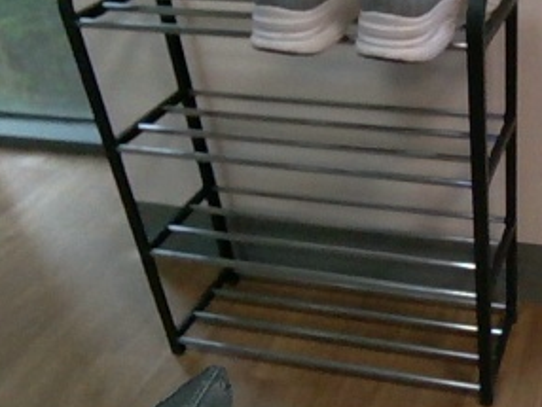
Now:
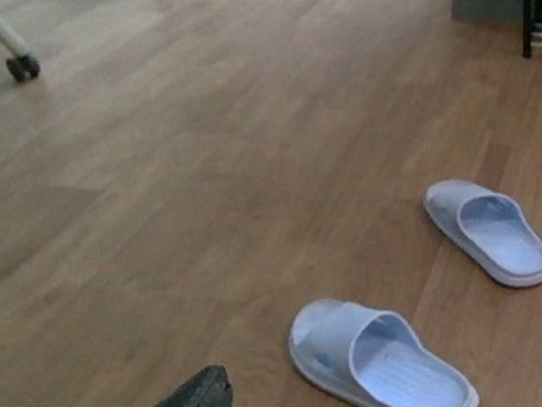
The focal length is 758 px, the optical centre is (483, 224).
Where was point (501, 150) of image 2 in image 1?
hidden
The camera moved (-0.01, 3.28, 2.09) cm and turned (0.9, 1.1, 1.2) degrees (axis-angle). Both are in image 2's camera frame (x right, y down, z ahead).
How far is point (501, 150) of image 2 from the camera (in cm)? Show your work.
Same point in image 1: hidden, so can't triangulate
Depth ≈ 125.9 cm
